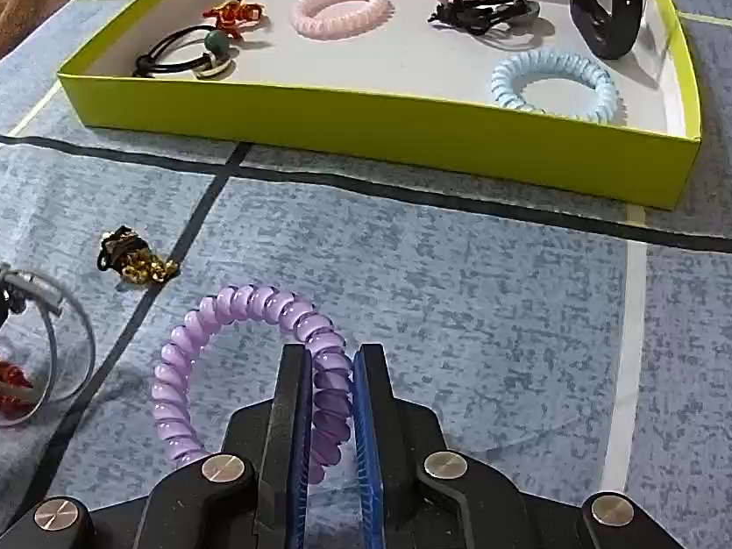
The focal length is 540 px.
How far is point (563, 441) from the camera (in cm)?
12.5
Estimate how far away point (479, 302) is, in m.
0.16
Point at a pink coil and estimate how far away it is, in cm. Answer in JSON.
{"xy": [372, 11], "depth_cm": 26.6}
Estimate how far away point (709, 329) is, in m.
0.13
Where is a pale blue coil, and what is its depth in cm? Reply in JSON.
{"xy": [537, 63], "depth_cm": 21.6}
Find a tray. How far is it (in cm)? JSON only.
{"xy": [337, 95], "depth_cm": 18.2}
